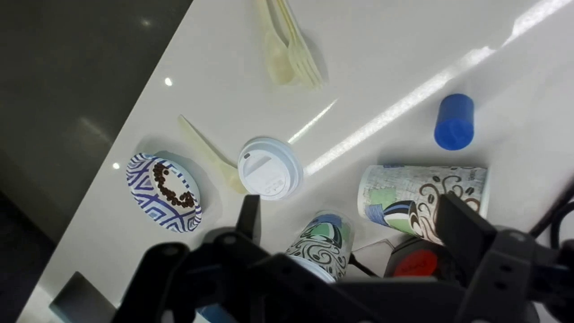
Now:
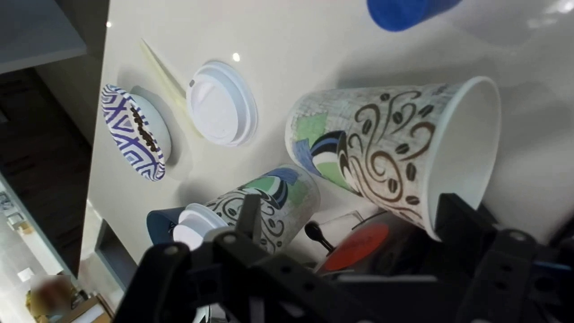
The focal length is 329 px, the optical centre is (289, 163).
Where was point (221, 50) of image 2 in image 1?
[275, 130]
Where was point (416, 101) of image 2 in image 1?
[460, 183]
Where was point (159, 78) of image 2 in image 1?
[196, 146]
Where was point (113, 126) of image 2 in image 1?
[135, 187]
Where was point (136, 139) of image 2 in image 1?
[156, 195]
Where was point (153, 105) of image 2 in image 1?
[184, 167]
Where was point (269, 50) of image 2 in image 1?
[320, 133]
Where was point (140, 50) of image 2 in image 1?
[177, 123]
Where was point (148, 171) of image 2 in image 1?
[174, 224]
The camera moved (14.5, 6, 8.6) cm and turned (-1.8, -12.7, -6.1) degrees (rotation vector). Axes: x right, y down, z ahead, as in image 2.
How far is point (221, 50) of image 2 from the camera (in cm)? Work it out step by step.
Match in image 1: (275, 130)
Lens distortion: small
Corrected for the turn = (275, 130) rotated by (1.8, 12.7, 6.1) degrees = (353, 121)
Parallax in x = 353 - 221 = 132 px
Pixels from centre = 353 - 289 = 64 px
Depth = (focal length * move right - pixels from centre * move ahead) / parallax = (329 * 14.5 - 64 * 8.6) / 132 = (4770.5 - 550.4) / 132 = 4220.1 / 132 = 32.0 cm
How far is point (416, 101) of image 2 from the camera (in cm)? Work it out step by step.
Match in image 1: (460, 183)
Lens distortion: small
Corrected for the turn = (460, 183) rotated by (1.8, 12.7, 6.1) degrees = (563, 200)
Parallax in x = 563 - 416 = 147 px
Pixels from centre = 563 - 289 = 274 px
Depth = (focal length * move right - pixels from centre * move ahead) / parallax = (329 * 14.5 - 274 * 8.6) / 147 = (4770.5 - 2356.4) / 147 = 2414.1 / 147 = 16.4 cm
